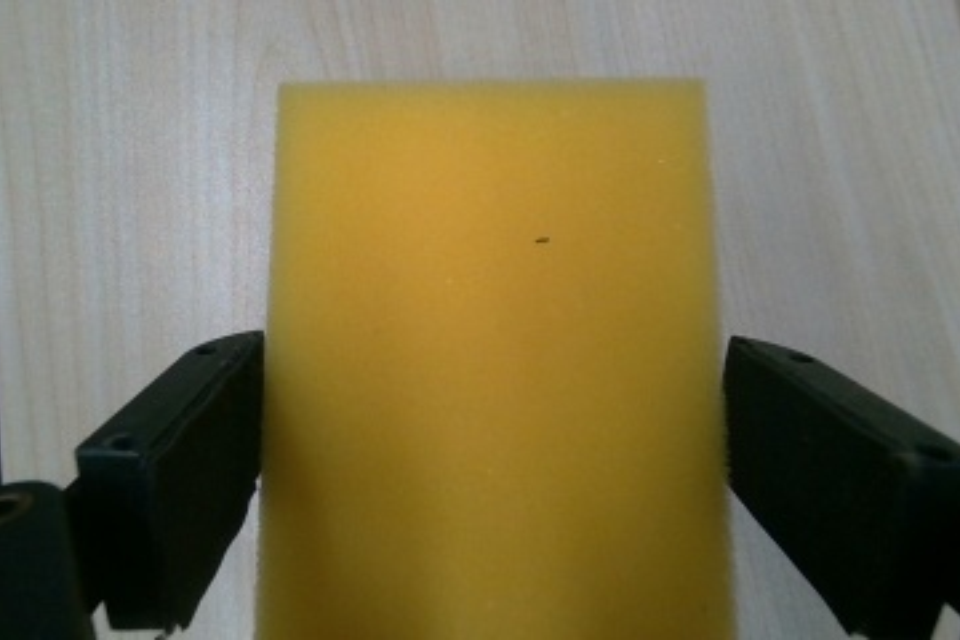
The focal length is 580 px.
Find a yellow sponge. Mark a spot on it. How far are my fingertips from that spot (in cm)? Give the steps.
Where the fingertips would meet: pixel (479, 353), depth ≈ 11.2 cm
Yellow sponge: pixel (494, 462), depth ≈ 7.4 cm
Forward = object depth − fingertip depth = 7.4 − 11.2 = -3.8 cm
Right of the fingertips ≈ -0.1 cm
Down from the fingertips ≈ 1.2 cm
Distance = √(forward² + right² + down²) = √((-3.8)² + (-0.1)² + 1.2²) = 4.0 cm
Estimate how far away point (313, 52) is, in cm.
13.3
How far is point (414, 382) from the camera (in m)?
0.074
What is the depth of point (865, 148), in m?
0.126
